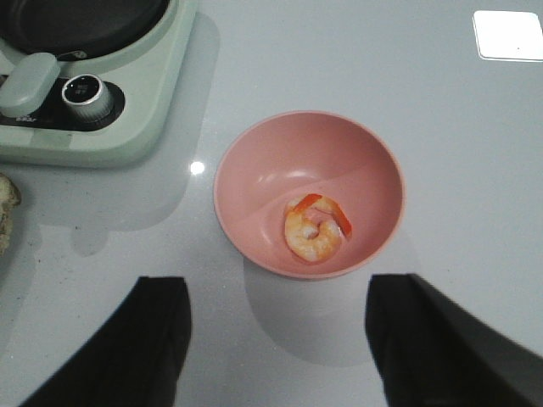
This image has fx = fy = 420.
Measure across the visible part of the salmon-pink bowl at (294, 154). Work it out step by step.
Real size ≈ 13.2 cm
Edges: (214, 195), (404, 195)
Size in pixels = 404 - 214 = 190 px
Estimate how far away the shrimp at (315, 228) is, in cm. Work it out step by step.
Real size ≈ 5.3 cm
Edges: (289, 202), (337, 249)
Size in pixels = √((337 - 289)² + (249 - 202)²) = 67 px
Distance from the camera = focal length × real size / size in pixels = 420 × 5.3 / 67 = 33.2 cm
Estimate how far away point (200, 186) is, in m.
0.366
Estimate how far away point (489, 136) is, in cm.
37.9
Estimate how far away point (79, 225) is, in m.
0.353
